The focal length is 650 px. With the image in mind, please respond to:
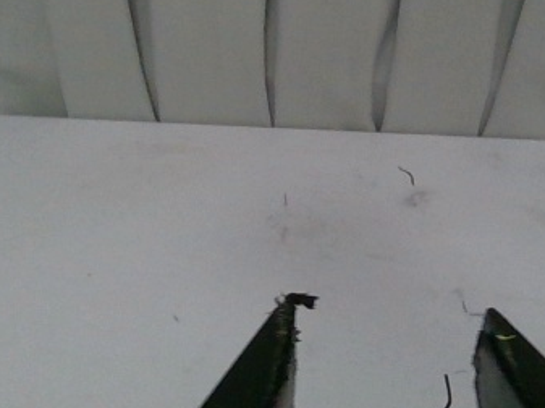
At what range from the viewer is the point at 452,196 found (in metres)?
0.59

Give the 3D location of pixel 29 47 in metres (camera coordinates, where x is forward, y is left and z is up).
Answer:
(0.674, 0.249, 0.161)

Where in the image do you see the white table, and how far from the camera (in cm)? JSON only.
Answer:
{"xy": [46, 258], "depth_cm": 52.6}

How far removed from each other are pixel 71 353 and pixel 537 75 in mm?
495

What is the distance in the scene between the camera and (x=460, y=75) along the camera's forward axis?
63.2cm

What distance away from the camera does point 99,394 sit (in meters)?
0.41

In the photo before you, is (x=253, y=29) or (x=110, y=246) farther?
(x=253, y=29)

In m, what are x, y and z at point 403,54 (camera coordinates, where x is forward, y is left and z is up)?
(0.620, -0.129, 0.147)

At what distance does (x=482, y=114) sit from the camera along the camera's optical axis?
66.7cm

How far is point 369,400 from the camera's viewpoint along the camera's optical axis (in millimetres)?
402

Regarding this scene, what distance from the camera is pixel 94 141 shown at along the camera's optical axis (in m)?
0.68

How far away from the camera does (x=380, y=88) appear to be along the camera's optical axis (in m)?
0.66

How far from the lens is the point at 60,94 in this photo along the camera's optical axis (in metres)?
0.71

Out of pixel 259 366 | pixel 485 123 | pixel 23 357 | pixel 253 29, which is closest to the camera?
pixel 259 366

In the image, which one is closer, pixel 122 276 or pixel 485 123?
pixel 122 276

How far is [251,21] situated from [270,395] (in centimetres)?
56.9

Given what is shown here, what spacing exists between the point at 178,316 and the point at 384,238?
0.598ft

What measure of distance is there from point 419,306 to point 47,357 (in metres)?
0.26
